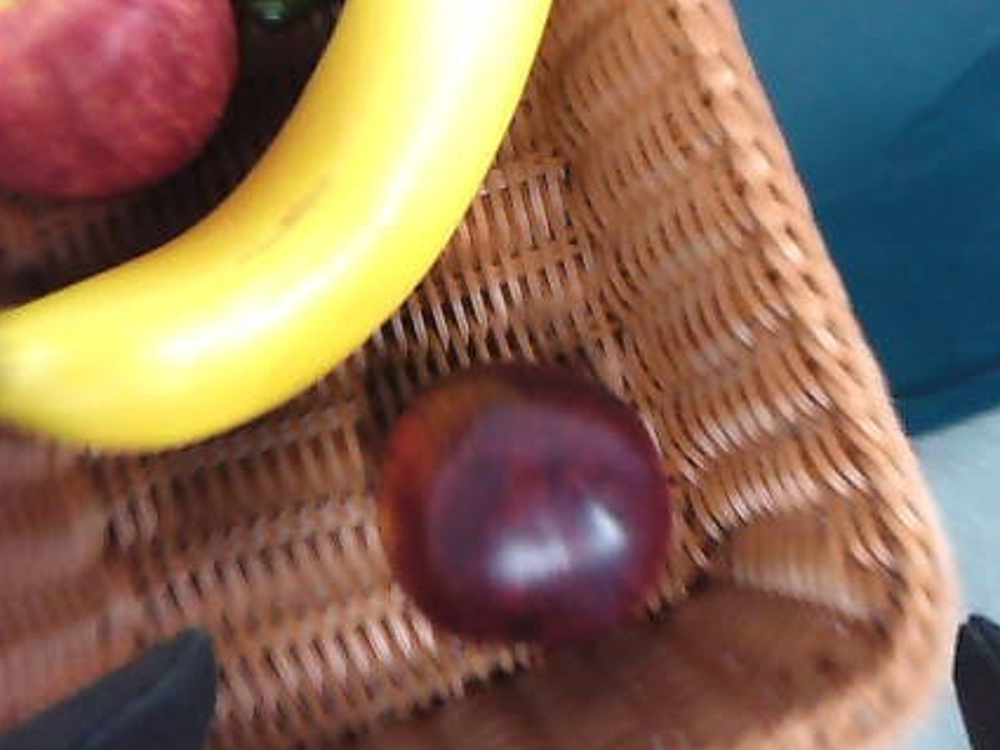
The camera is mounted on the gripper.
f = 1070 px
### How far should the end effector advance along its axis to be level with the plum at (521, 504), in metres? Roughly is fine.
0.08 m

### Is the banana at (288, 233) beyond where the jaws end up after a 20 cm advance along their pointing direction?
no

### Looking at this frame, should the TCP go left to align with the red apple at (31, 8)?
yes

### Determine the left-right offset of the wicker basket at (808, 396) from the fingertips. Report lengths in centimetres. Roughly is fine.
5 cm to the right

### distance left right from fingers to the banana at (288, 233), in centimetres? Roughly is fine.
6 cm to the left

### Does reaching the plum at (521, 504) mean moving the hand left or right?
left

